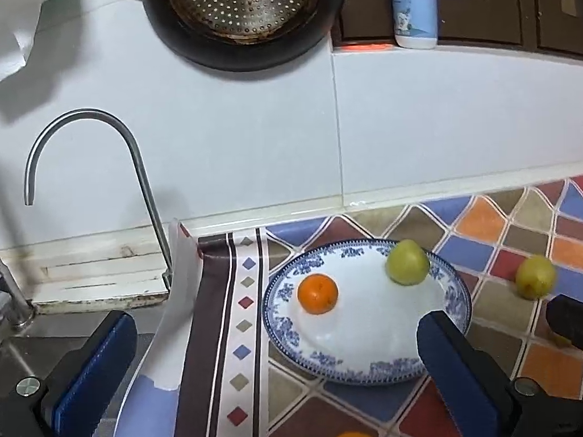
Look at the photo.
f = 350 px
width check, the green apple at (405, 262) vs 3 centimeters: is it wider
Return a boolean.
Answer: True
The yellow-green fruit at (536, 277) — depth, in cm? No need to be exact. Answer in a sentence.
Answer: Along the camera's viewing axis, the yellow-green fruit at (536, 277) is 29 centimeters out.
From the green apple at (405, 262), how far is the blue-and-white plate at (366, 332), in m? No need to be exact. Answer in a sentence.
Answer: In the real scene, the green apple at (405, 262) and the blue-and-white plate at (366, 332) are separated by 0.09 meters, point to point.
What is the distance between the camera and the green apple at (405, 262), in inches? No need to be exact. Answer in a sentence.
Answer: Along the camera's viewing axis, the green apple at (405, 262) is 14 inches out.
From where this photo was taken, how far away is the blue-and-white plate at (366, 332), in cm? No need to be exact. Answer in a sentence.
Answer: The distance from the camera to the blue-and-white plate at (366, 332) is 32 centimeters.
